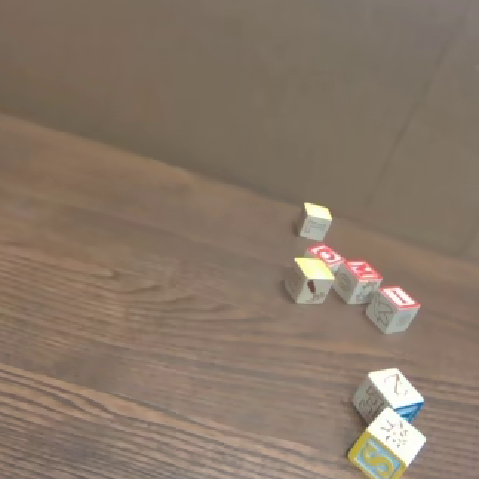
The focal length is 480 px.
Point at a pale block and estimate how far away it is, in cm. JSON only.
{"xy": [387, 390], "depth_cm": 32.5}
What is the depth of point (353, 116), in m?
0.57
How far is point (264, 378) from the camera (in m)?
0.34
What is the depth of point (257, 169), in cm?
62.1
